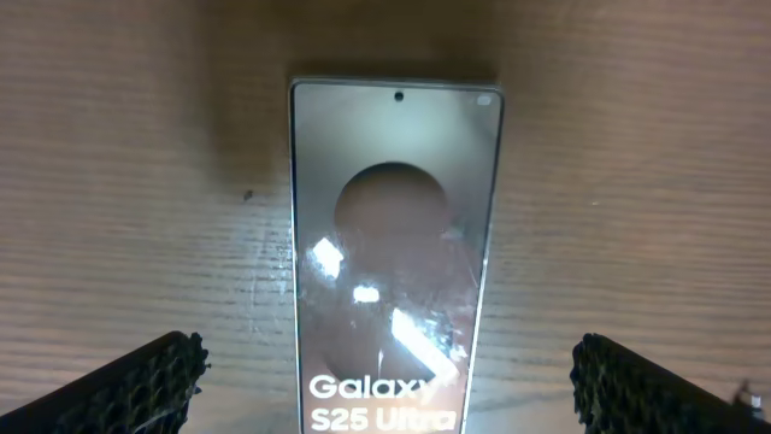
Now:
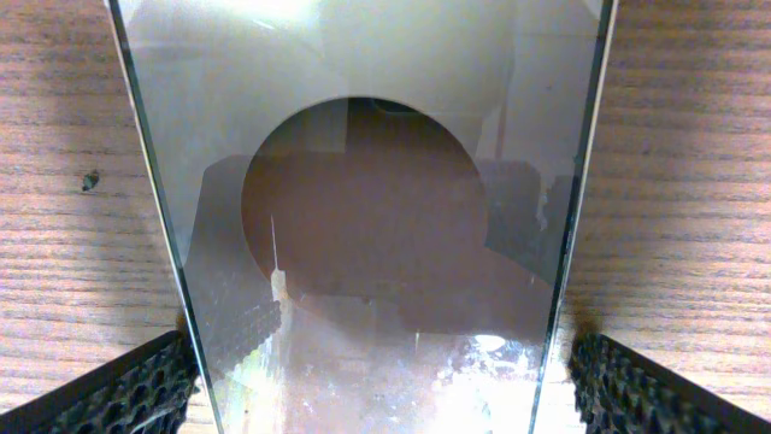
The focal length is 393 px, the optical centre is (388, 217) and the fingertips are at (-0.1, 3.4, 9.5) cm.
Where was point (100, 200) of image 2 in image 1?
[250, 207]
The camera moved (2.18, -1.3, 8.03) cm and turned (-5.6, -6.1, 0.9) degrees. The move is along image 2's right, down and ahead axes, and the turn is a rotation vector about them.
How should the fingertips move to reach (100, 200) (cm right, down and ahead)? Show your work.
Same point in image 1: (250, 207)
Lens distortion: small
Corrected for the turn = (250, 207) rotated by (5.6, 6.1, -0.9) degrees = (294, 171)
Disparity in x = 294 − 100 = 194 px
Pixels from centre = 294 − 388 = -94 px
Depth = (focal length × move right − pixels from centre × move ahead) ÷ disparity = (393 × 2.18 − (-94) × 8.03) ÷ 194 = (856.74 − (-754.82)) ÷ 194 = 1611.56 ÷ 194 = 8.3 cm
Right of the camera = (x − centre x) × depth ÷ focal length = (100 − 388) × 8.3 ÷ 393 = -6.1 cm
Down from the camera = (y − centre y) × depth ÷ focal length = (200 − 217) × 8.3 ÷ 393 = -0.4 cm
Offset = (right, down, depth) − fingertips = (-6.1, -0.4, 8.3) − (-0.1, 3.4, 9.5) = (-6.0, -3.8, -1.2) cm
Would the fingertips close on that exact spot? no
